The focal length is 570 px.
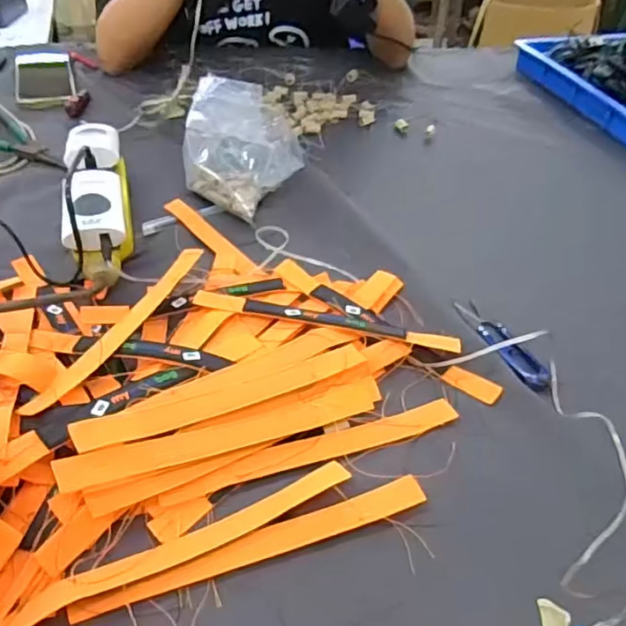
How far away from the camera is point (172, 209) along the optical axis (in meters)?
0.609

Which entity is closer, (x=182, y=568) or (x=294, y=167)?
(x=182, y=568)

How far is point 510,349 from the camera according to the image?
490mm

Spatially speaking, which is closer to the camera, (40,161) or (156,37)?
(40,161)

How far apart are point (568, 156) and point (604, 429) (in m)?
0.444

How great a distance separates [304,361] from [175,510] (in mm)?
151

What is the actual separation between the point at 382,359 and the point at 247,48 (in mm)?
739

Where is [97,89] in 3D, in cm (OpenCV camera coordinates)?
(-30.8, -30.7, 83.8)

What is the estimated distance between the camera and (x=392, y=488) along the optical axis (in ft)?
1.193

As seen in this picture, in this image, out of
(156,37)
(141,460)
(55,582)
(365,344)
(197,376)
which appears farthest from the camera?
(156,37)

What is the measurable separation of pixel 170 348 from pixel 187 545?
0.157 meters

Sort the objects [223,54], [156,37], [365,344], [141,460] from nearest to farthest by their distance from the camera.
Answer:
1. [141,460]
2. [365,344]
3. [156,37]
4. [223,54]

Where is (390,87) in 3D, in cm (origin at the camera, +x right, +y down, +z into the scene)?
(10.9, -31.9, 90.5)

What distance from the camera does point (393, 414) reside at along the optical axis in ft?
1.379

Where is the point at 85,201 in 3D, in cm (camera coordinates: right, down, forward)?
(-20.4, -9.5, 51.1)

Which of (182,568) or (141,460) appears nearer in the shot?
(182,568)

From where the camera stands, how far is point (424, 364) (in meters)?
0.467

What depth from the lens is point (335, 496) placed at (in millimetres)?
353

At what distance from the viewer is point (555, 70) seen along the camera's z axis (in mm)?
937

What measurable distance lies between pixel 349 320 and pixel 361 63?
63.2 cm

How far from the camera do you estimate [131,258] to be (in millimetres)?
558

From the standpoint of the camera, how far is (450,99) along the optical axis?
2.903 ft

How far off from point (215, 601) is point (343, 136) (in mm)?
627
